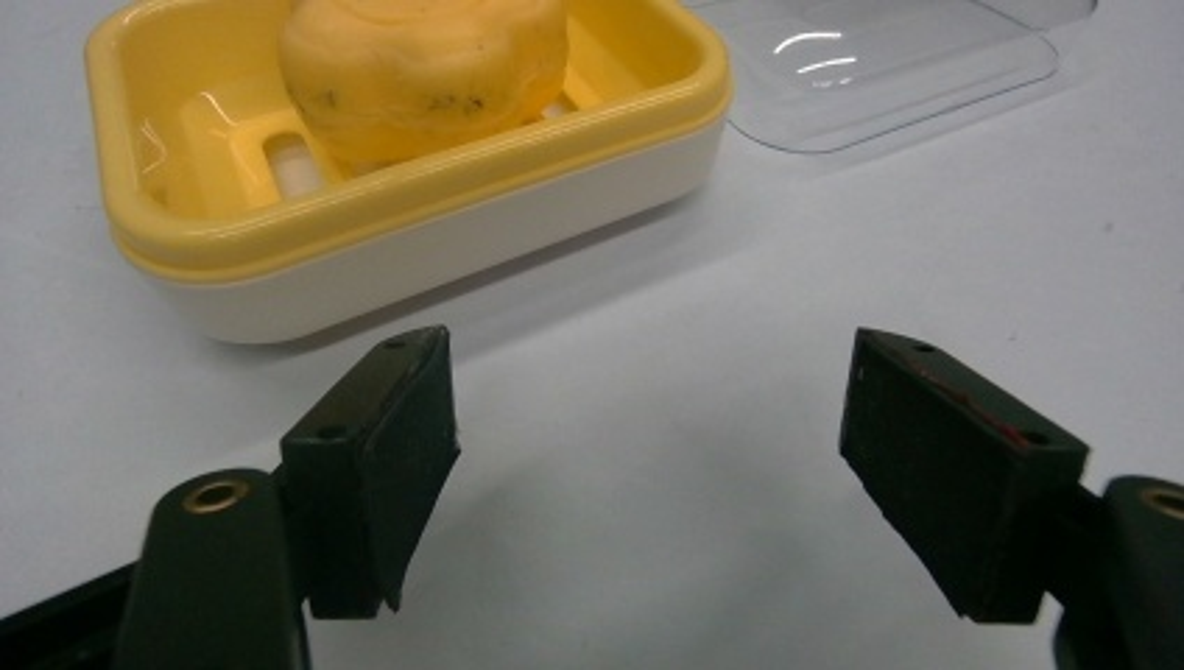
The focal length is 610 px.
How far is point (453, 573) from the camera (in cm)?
10.3
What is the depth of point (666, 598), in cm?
10.1
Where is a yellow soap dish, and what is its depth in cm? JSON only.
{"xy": [420, 210], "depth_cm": 11.1}
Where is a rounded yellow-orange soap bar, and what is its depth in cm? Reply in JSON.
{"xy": [420, 65], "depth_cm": 11.8}
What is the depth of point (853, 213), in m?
0.158
